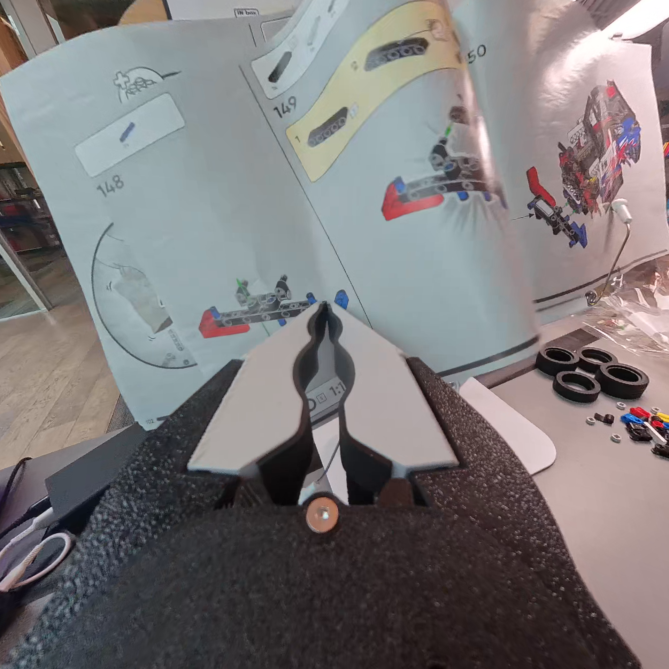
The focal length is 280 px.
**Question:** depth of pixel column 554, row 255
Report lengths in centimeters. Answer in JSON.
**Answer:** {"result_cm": 18.5}

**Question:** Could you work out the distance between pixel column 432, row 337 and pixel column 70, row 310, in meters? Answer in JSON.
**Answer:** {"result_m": 3.891}

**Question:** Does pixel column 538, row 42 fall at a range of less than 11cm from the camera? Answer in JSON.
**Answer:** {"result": false}

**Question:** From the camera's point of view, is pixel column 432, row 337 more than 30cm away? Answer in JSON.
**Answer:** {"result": false}

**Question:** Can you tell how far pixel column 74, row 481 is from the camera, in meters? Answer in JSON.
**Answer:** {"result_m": 0.286}

